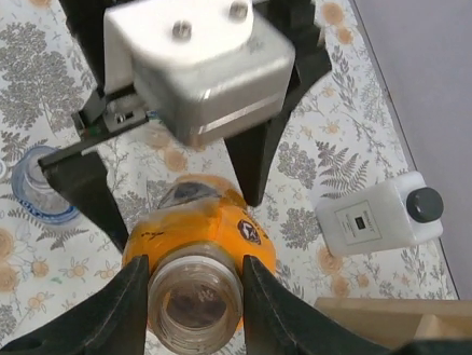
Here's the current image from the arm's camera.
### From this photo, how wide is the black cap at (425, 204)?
36mm

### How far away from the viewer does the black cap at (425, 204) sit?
424mm

